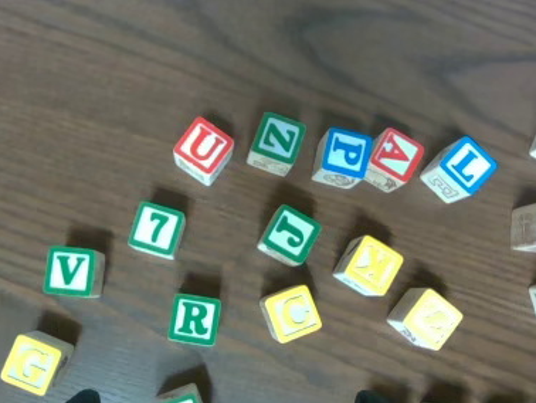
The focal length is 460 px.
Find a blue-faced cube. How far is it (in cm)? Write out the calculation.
Location: (462, 166)
Edge pixels: (440, 152), (478, 190)
Span in the image = sqrt((478 - 440)^2 + (190 - 152)^2) = 54 px
Actual span: about 3.6 cm
Distance from the camera = focal length * actual span / span in the image = 460 * 3.6 / 54 = 30.7 cm
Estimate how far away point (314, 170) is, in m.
0.323
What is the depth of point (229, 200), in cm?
32.9
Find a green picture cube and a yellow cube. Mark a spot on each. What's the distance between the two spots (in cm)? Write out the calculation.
Green picture cube: at (156, 232), depth: about 29.5 cm
Yellow cube: at (289, 308), depth: about 29.4 cm
Gap across the image: about 9.8 cm
Depth gap = 29.5 - 29.4 = 0.1 cm
Straight-line distance = sqrt(gap across the image^2 + depth gap^2) = sqrt(9.8^2 + 0.1^2) = 9.8 cm
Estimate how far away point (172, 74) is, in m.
0.336
